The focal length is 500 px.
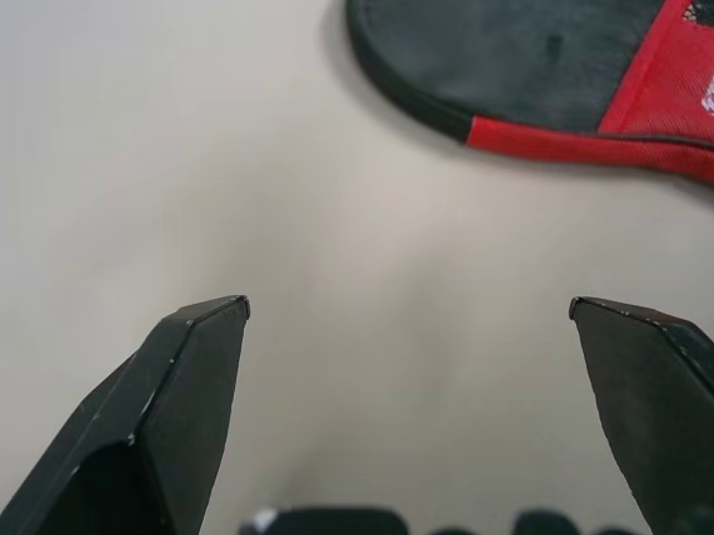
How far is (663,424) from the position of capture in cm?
7.1

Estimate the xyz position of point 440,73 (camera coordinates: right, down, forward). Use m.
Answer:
(0.033, -0.077, 0.194)

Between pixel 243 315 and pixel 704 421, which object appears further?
pixel 243 315

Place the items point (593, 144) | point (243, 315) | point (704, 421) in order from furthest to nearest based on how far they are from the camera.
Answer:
1. point (593, 144)
2. point (243, 315)
3. point (704, 421)

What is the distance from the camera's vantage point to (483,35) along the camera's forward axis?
202 mm

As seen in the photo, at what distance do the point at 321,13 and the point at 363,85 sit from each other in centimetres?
4.4

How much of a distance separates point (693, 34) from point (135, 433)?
0.248 metres

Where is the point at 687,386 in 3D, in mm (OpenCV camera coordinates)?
(46, 17, 66)

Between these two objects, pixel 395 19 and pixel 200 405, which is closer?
pixel 200 405

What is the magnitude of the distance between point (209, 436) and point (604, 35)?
8.41 inches

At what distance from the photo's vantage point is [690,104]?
18.8cm

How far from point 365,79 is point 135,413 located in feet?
0.573

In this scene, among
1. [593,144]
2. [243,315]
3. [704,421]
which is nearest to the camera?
[704,421]

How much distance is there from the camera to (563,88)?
0.190 m

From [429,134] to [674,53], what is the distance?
0.355 feet

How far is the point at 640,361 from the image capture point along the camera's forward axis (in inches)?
3.04

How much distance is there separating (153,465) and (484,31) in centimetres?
20.2

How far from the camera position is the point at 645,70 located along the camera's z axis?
0.194 metres

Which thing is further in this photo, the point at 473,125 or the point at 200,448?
the point at 473,125

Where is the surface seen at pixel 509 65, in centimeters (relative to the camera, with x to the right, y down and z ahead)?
(6.1, -8.1, 19.5)

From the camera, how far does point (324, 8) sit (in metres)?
0.218

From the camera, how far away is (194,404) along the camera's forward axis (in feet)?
0.238

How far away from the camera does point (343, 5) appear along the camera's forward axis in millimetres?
217
